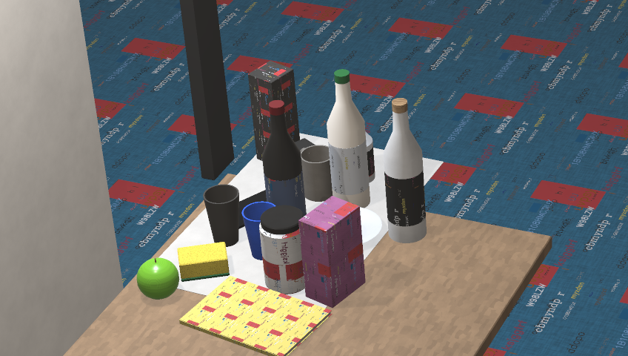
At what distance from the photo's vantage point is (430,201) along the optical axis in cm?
555.6

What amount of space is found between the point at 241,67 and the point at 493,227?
234.5cm

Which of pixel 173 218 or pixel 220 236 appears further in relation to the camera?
pixel 173 218

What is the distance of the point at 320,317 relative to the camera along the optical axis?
381.3cm

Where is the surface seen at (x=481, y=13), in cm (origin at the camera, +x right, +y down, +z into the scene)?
(53.1, -51.9, 644.8)

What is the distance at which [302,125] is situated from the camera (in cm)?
594.8

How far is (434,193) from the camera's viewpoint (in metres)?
5.586

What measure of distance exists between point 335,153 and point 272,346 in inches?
19.36

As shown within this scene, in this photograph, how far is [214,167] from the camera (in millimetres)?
5709

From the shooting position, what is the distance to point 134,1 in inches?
263.83

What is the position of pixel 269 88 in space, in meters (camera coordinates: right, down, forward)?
(-0.091, -0.183, 4.187)

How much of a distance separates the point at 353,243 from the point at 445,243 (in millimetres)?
247

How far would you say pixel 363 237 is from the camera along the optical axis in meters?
4.034

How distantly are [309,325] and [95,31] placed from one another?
2.933 metres

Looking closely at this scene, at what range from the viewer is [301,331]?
12.397 feet

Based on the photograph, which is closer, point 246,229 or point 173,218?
point 246,229

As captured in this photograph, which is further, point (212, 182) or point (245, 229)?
point (212, 182)

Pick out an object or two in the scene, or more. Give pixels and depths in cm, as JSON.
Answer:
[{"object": "book", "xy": [255, 317], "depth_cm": 382.7}, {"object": "box", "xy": [269, 90], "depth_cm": 419.0}]
